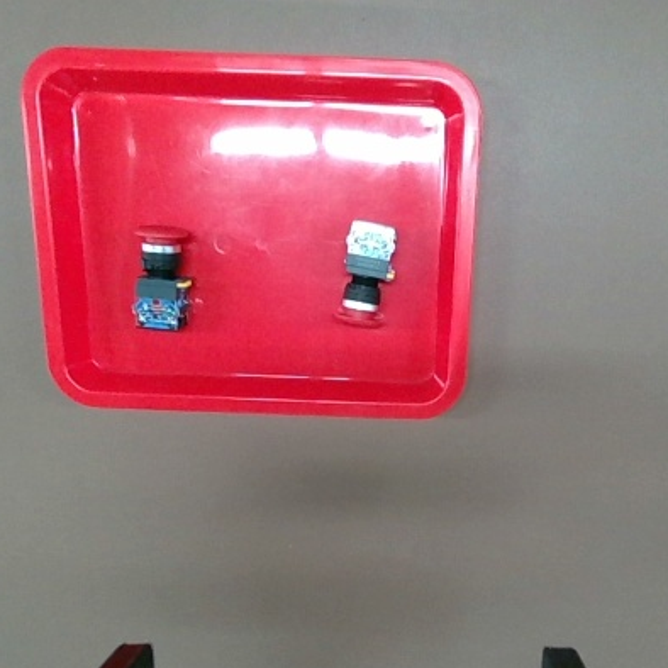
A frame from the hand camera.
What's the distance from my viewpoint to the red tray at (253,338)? Maybe 54.4 cm.
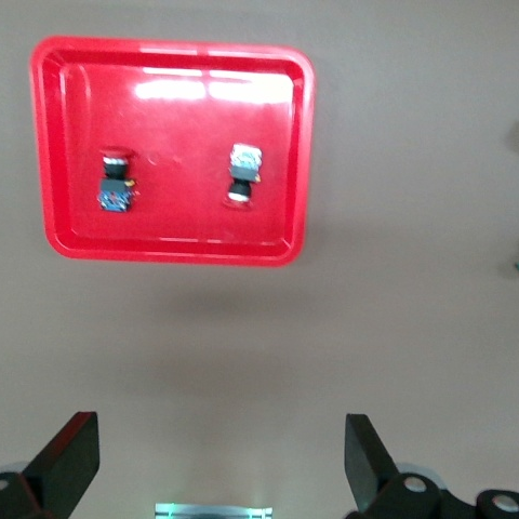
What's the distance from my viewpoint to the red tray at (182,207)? Maybe 55.8 cm.
